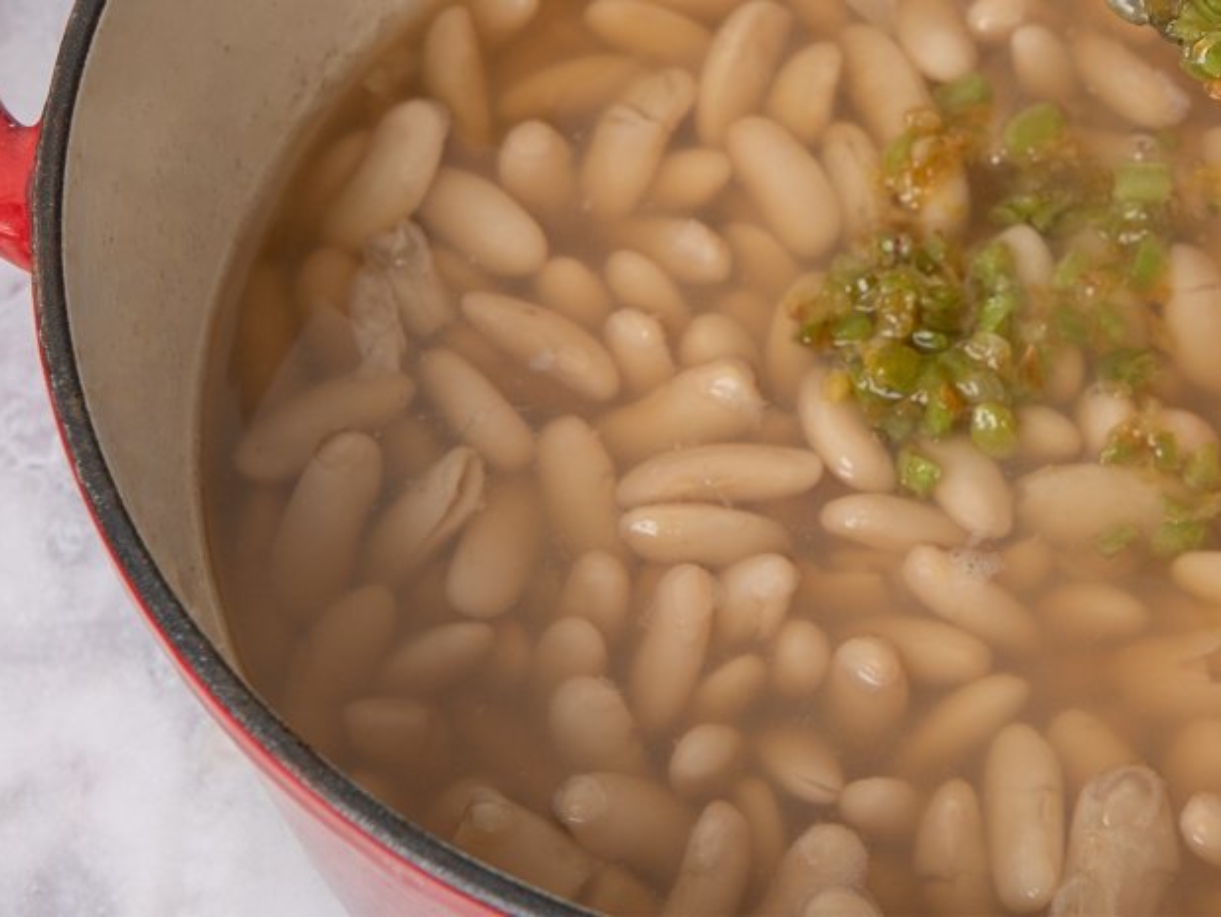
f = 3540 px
### From the camera, how far is the white bean at (720, 475)?
(A) 48.4 cm
(B) 175.0 cm
(C) 92.1 cm
A

### Give me the depth of the surface at (226, 147).
(A) 85.0 cm
(B) 139.4 cm
(C) 31.6 cm
(D) 51.8 cm
D

### How distant is the white bean at (720, 475) from the surface at (226, 147)?
(A) 2.2 cm
(B) 4.6 cm
(C) 1.1 cm
(D) 9.4 cm
D

### how far is it the surface at (872, 386) to the surface at (435, 520)
(A) 3.6 cm
(B) 6.3 cm
B

### If I'm looking through this camera, how far away is the surface at (807, 12)?
(A) 118.4 cm
(B) 54.7 cm
B

### How far is the surface at (872, 386) from where the picture was taken?
(A) 140.3 cm
(B) 236.6 cm
(C) 83.2 cm
(D) 49.3 cm
D

### Judge whether the surface at (435, 520) lies more than 20 cm away from the camera.
(A) No
(B) Yes
B

